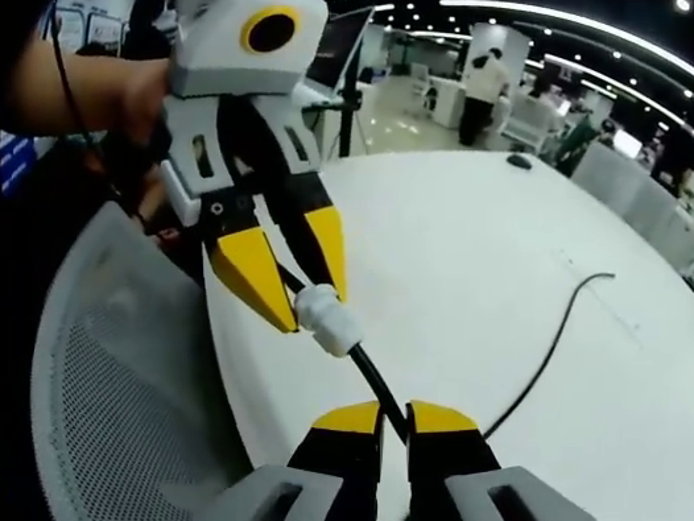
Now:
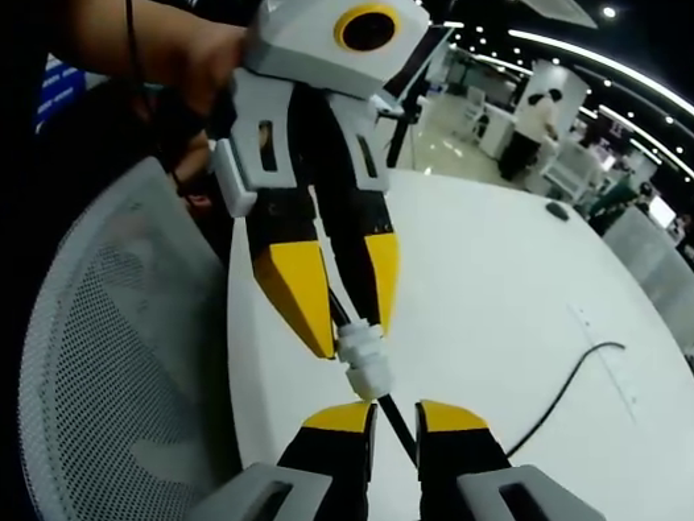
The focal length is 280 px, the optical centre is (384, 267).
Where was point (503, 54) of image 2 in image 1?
[439, 26]
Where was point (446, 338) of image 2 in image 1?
[426, 305]
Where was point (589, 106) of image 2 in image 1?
[534, 57]
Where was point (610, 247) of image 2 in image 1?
[580, 186]
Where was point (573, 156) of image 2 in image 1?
[526, 108]
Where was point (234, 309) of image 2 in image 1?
[217, 325]
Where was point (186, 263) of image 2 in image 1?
[164, 292]
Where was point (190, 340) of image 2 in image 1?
[183, 364]
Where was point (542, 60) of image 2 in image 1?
[479, 22]
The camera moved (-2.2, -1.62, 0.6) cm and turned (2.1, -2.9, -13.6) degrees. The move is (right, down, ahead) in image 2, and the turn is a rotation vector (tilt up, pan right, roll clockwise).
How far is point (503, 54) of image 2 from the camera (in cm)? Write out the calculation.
Same point in image 1: (439, 26)
Lens distortion: too large to triangulate
Depth by eye ~ 433.6 cm
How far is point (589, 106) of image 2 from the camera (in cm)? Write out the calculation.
Same point in image 1: (534, 57)
Lens distortion: too large to triangulate
Depth by eye ~ 403.9 cm
